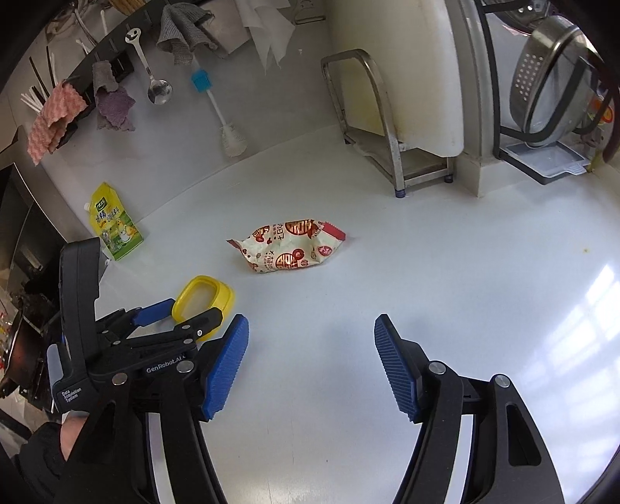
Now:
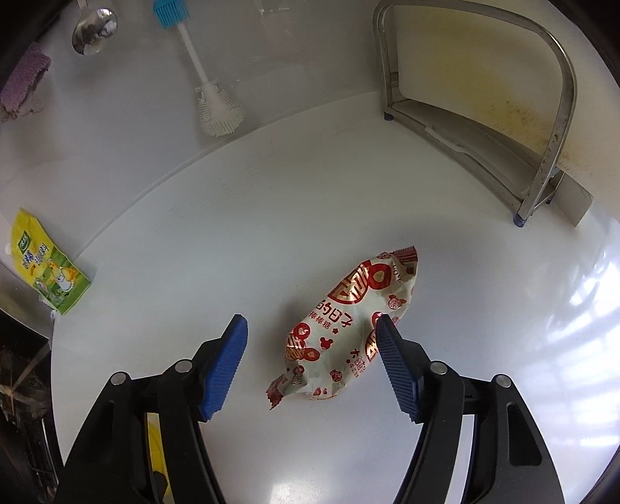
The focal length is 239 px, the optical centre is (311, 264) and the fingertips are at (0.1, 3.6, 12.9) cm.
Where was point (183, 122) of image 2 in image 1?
[213, 147]
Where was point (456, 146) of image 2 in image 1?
[365, 152]
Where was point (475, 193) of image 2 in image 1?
[374, 181]
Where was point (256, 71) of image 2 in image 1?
[254, 118]
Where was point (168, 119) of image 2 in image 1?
[204, 144]
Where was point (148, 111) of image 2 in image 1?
[193, 138]
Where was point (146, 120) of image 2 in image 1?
[192, 143]
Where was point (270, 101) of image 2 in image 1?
[264, 135]
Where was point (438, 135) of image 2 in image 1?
[359, 147]
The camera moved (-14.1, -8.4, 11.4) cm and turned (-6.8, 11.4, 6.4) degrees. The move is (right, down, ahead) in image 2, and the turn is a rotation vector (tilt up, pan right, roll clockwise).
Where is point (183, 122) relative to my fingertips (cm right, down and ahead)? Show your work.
In image 1: (213, 147)
Lens distortion: too large to triangulate
Depth by eye: about 19.2 cm
Right of the camera: about -13.5 cm
Down from the camera: about -15.0 cm
Offset = (right, down, depth) - fingertips = (-13.5, -15.0, 19.2) - (0.1, 3.6, 12.9) = (-13.6, -18.6, 6.3) cm
If I closed now, would that point be between the fingertips? no
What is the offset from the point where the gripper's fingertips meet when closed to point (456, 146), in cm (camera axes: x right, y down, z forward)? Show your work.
In image 1: (365, 152)
Lens distortion: too large to triangulate
Depth by eye: about 17.8 cm
Right of the camera: about 14.0 cm
Down from the camera: about -11.3 cm
Offset = (right, down, depth) - fingertips = (14.0, -11.3, 17.8) - (0.1, 3.6, 12.9) = (13.9, -14.9, 4.9) cm
If I closed now, would that point be between the fingertips? no
